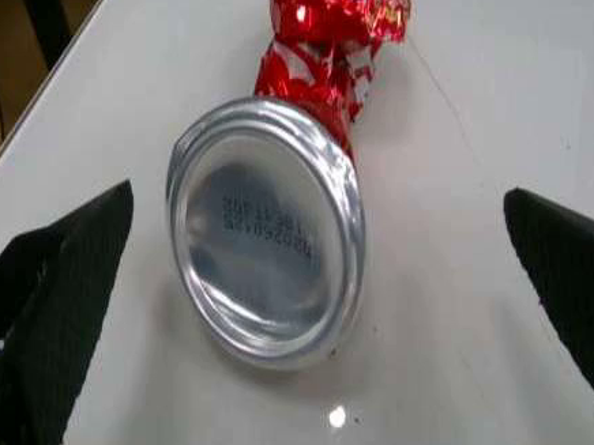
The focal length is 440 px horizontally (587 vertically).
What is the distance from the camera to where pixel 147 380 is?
0.124m

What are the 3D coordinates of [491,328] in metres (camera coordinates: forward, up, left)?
(0.135, -0.023, -0.057)

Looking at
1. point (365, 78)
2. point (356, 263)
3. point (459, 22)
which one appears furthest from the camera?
point (459, 22)

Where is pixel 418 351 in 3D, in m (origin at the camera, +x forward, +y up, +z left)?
(0.131, -0.028, -0.035)

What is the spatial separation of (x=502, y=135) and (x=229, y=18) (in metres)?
0.121

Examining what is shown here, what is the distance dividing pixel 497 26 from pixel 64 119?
189 millimetres

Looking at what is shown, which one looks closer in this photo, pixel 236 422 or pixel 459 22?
pixel 236 422

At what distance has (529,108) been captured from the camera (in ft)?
0.580

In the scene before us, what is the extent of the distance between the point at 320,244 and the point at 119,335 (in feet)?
0.225

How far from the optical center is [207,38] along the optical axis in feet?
0.627

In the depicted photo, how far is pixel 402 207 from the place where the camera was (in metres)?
0.153

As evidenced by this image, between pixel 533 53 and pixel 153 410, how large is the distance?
18.4 cm

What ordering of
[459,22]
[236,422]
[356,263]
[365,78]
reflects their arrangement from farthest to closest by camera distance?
[459,22] > [365,78] > [236,422] > [356,263]

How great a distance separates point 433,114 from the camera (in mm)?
173

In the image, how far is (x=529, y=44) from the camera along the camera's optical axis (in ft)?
0.639

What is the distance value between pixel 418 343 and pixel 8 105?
143.5 cm

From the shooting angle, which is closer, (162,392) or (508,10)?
(162,392)

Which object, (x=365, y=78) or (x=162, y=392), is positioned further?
(x=365, y=78)

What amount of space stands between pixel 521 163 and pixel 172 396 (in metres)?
0.133

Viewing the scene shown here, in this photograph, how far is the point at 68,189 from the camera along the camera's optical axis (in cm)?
15.2

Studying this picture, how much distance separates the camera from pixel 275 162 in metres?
0.096

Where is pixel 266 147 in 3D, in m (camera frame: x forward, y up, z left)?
(0.096, 0.012, 0.007)

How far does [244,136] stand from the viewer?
0.097 m
